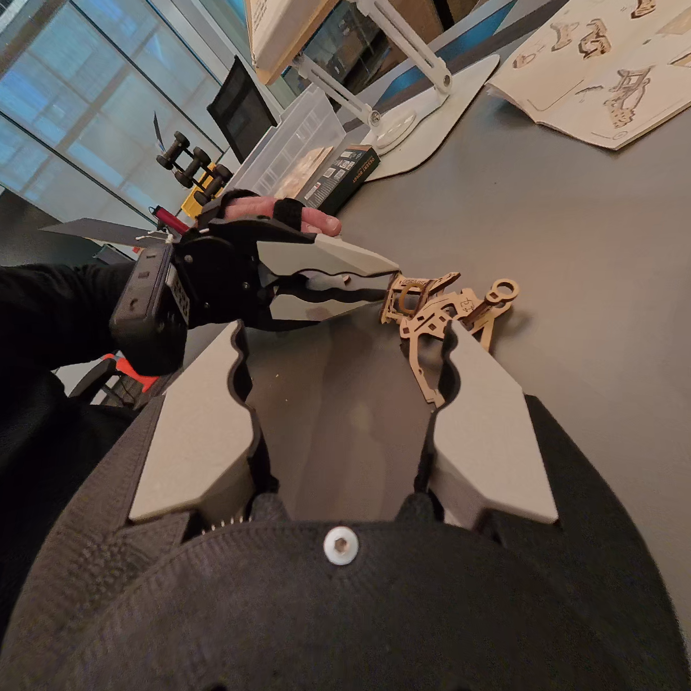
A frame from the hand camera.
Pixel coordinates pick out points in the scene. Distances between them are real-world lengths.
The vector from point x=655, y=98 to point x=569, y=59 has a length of 9.0 cm.
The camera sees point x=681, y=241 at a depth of 12.6 cm.
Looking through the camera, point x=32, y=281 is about 31.1 cm away.
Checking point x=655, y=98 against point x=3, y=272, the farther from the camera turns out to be point x=3, y=272.
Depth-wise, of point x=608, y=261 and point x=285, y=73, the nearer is point x=608, y=261.
